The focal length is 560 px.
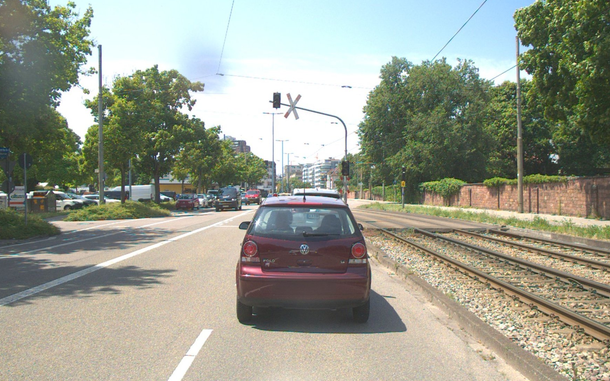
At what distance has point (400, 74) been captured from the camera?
71.9 m

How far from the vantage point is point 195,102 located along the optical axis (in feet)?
167

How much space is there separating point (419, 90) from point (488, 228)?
47.9 meters

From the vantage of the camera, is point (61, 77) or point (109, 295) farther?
point (61, 77)

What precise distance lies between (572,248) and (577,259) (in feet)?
11.3

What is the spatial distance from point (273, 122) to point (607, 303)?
57.5 m

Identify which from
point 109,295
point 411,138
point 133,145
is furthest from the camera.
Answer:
point 411,138

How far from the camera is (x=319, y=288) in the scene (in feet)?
20.5

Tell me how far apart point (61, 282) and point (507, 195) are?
35.6 metres

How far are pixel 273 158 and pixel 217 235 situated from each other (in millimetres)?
44863

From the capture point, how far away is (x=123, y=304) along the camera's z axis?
295 inches

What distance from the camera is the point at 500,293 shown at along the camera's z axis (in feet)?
28.9

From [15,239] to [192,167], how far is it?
5129 centimetres

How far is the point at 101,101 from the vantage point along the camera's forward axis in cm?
3699

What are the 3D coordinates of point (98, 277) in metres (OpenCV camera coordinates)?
(-3.66, 1.47, 9.99)

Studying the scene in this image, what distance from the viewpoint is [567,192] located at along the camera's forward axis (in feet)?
101

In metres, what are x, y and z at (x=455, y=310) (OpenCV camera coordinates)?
(1.96, 1.50, 7.33)

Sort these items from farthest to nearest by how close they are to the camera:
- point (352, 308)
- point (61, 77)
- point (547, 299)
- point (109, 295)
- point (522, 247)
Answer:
point (61, 77) > point (522, 247) > point (109, 295) > point (547, 299) > point (352, 308)

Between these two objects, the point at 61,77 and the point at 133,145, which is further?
the point at 133,145

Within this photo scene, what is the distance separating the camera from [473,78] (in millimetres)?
70442

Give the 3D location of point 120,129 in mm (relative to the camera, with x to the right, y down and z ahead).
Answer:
(-12394, -3897, 37928)

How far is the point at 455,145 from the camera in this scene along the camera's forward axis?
65.4 meters
